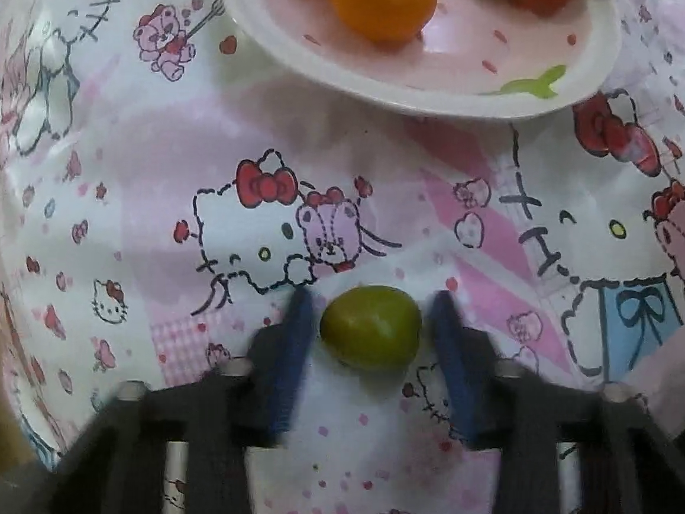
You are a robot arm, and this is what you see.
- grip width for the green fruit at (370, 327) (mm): 32
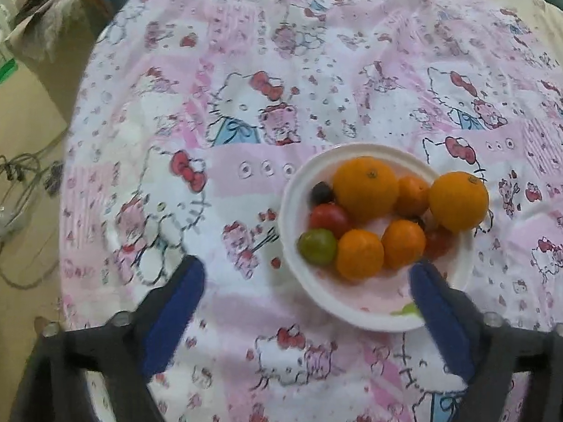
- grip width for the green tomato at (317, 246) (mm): 33
